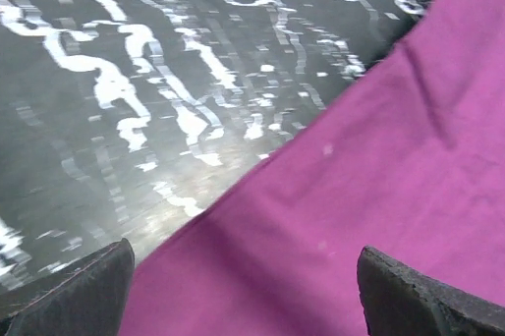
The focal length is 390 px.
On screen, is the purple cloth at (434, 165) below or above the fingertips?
above

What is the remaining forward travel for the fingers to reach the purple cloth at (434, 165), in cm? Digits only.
11.3

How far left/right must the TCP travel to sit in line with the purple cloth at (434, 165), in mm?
right 131

